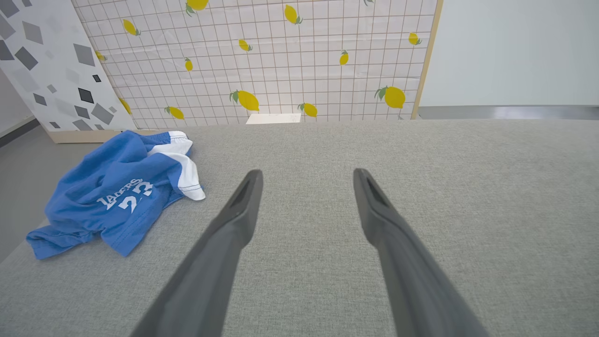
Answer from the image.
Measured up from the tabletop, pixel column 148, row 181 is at 35 millimeters.
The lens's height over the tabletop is 210 millimeters.
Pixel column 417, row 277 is 149 millimeters above the tabletop.
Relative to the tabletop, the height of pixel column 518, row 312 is 0 millimeters.
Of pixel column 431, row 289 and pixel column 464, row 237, pixel column 464, row 237 is lower.
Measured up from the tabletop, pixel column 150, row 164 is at 55 millimeters.
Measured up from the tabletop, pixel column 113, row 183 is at 54 millimeters.
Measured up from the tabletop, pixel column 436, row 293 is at 150 millimeters.
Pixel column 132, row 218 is 23 millimeters above the tabletop.
